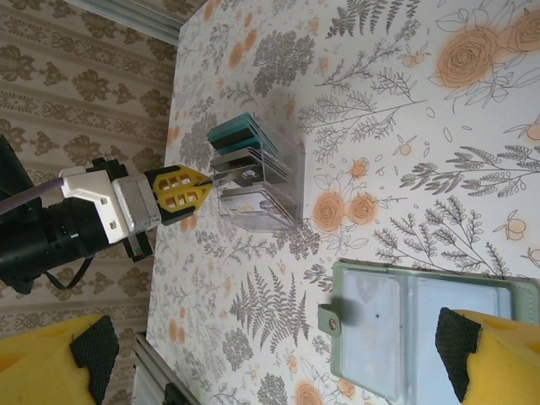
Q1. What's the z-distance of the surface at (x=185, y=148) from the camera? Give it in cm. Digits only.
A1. 64.8

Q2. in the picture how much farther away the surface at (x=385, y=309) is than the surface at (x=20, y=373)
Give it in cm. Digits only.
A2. 20.2

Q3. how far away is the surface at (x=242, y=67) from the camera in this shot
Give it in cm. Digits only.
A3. 50.2

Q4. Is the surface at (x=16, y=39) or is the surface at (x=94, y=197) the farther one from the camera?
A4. surface at (x=16, y=39)

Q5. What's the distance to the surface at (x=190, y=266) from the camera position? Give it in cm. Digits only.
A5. 57.7

